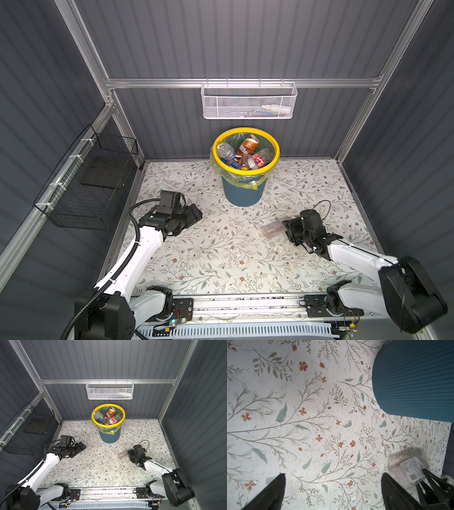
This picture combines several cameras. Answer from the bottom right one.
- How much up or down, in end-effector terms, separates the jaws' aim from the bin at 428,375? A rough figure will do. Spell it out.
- Sixty-seven millimetres up
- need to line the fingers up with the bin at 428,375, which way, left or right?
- Right
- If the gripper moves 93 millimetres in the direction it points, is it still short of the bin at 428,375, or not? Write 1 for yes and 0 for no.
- 1
